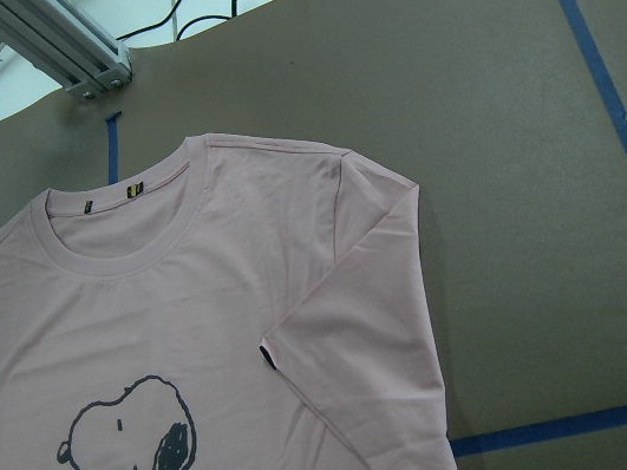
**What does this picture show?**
It shows a pale pink T-shirt with a cartoon dog print lying on a brown surface.

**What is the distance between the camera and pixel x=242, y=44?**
Approx. 500 mm

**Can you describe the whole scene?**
A light pink short-sleeved T-shirt with a dark outline drawing of a cartoon dog lies on a brownish surface, with one sleeve folded inward over the front. Strips of blue tape mark the surface around it. A metal frame post stands at the top left, with some dark cables behind the edge of the surface.

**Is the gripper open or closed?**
No gripper is visible in the photo, so it can't be told.

